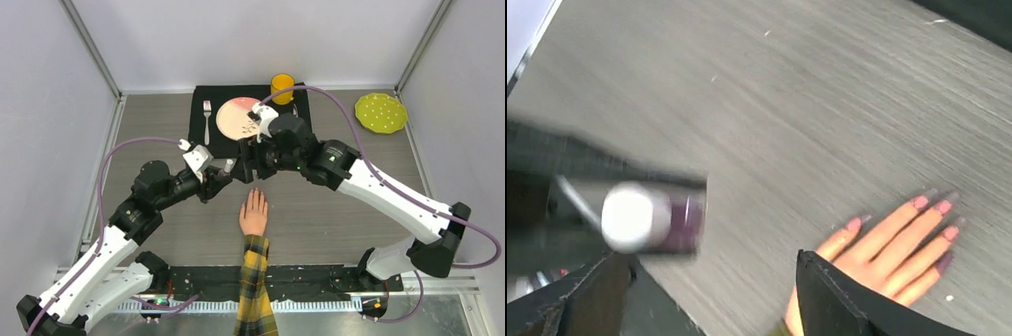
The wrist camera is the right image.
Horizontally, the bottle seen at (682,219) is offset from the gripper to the left.
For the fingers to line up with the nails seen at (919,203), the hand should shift 17 cm to the right.
